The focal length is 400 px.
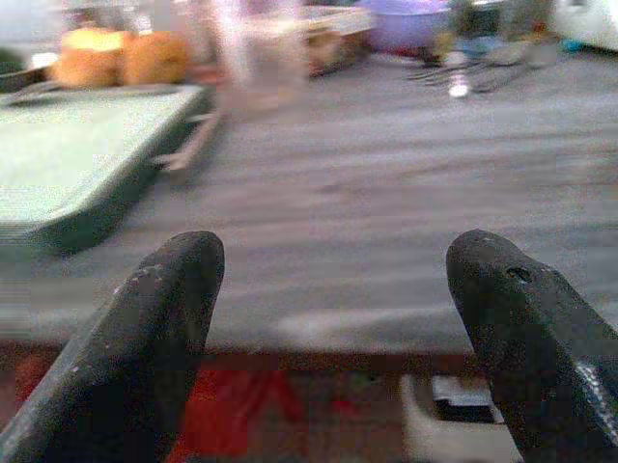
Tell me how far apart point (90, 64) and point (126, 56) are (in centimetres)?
4.1

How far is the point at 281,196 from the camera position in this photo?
0.249 m

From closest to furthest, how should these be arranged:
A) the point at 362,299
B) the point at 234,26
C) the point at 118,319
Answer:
the point at 118,319, the point at 362,299, the point at 234,26

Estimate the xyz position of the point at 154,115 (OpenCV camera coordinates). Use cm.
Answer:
(-13.1, -9.5, 32.3)

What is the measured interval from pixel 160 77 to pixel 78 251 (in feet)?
1.013

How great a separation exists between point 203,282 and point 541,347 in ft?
0.218

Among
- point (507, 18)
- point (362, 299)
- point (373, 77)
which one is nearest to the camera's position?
point (362, 299)

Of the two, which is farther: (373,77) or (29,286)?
(373,77)

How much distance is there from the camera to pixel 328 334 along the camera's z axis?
162 millimetres

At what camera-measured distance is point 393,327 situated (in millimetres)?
162

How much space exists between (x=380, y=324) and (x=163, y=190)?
17.6 centimetres

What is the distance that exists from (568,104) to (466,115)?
91 mm

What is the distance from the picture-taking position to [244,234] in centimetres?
21.9

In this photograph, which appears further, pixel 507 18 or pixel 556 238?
pixel 507 18

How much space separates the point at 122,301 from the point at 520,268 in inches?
2.93

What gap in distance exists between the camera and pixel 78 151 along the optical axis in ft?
0.898

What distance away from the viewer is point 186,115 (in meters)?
0.341

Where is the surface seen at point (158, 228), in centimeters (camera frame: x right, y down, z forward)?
(-9.0, -0.1, 22.9)

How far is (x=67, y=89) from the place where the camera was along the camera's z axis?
0.413m

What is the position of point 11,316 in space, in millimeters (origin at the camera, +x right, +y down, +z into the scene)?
(-140, 40, 181)

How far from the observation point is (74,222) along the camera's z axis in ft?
0.670

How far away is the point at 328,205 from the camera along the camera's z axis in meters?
0.237

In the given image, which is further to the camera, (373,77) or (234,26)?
(373,77)
